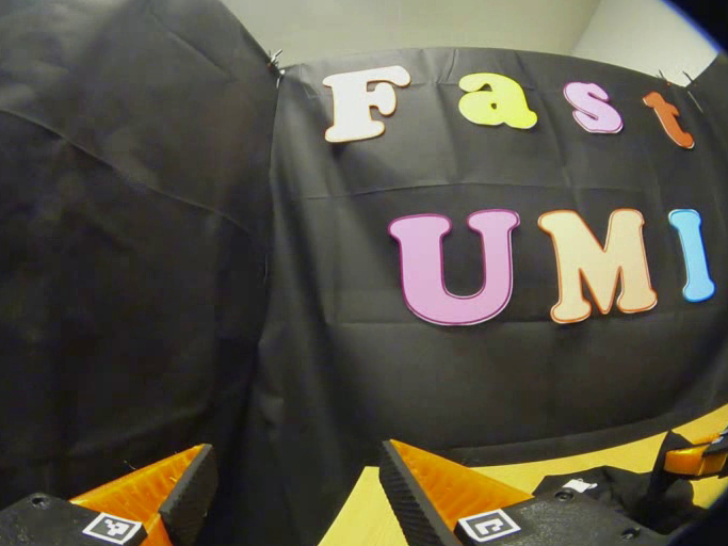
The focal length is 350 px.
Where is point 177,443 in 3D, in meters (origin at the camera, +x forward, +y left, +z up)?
(0.390, 0.268, -0.294)

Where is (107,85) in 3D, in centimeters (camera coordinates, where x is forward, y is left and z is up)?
(28.6, 32.4, 29.7)

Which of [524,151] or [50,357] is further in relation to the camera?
[524,151]

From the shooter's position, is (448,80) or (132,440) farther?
(448,80)

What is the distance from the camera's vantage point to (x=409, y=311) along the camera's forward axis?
0.796m

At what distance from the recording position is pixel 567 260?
2.347 feet

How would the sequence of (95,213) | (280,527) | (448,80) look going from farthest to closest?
1. (448,80)
2. (280,527)
3. (95,213)

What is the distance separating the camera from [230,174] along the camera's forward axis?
0.651m

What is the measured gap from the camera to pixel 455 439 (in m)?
0.734

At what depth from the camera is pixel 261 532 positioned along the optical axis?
59.1 centimetres

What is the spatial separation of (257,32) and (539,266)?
2.217 m

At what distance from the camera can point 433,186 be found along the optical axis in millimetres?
825

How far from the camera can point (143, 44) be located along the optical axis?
0.336 metres

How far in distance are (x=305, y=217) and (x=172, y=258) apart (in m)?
0.491

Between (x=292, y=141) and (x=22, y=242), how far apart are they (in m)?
0.858

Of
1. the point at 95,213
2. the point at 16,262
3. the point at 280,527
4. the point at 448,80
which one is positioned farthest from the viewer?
the point at 448,80

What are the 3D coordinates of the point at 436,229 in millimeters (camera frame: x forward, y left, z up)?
(807, -179, 118)

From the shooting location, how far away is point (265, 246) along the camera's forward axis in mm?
830

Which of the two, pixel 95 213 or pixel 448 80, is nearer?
pixel 95 213

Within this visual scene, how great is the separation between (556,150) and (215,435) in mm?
1101

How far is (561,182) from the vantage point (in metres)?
0.744

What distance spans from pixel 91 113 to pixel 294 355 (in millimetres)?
738

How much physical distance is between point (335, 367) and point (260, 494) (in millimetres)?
429
